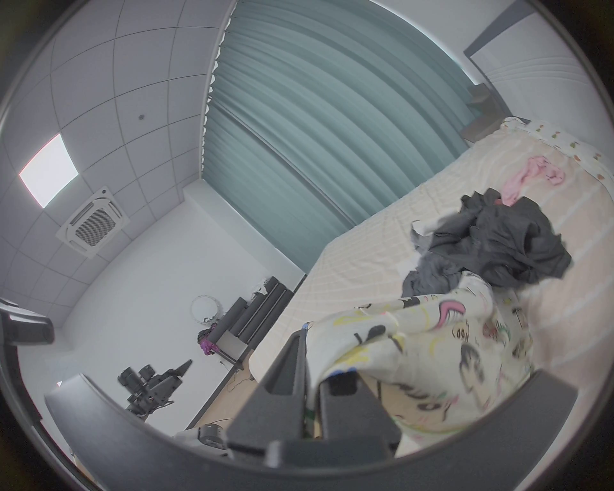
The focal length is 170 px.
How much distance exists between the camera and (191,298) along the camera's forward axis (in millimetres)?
2414

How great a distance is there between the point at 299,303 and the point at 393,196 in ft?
4.180

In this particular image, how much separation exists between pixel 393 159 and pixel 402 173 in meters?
0.145

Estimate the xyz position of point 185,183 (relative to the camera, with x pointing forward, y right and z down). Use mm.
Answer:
(2582, -2296, -1176)

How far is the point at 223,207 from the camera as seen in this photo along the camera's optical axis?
114.74 inches

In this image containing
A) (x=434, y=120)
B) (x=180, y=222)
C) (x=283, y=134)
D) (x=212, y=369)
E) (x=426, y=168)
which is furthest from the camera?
(x=180, y=222)

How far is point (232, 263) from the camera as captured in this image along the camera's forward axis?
2.925 meters

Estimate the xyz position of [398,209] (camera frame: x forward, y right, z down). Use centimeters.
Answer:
(100.3, 61.6, -23.7)

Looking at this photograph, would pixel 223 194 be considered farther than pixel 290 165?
Yes

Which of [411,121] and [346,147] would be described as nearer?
[411,121]

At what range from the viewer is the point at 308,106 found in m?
1.212

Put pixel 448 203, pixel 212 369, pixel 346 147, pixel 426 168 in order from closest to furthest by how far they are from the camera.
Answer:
pixel 448 203
pixel 426 168
pixel 346 147
pixel 212 369

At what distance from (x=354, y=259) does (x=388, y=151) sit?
3.122 ft

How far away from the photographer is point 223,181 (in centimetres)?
259.8

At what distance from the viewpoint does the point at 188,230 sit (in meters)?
2.738

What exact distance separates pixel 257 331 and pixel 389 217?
247.9 centimetres

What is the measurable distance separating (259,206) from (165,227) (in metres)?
1.960

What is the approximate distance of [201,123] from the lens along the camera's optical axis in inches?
73.06

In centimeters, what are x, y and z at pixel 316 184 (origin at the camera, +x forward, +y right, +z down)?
(176.2, 10.6, -67.2)

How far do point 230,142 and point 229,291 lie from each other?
2417 mm

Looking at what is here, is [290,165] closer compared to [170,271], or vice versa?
[290,165]

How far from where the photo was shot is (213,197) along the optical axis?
287.8 cm

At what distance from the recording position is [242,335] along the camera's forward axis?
2.280 m
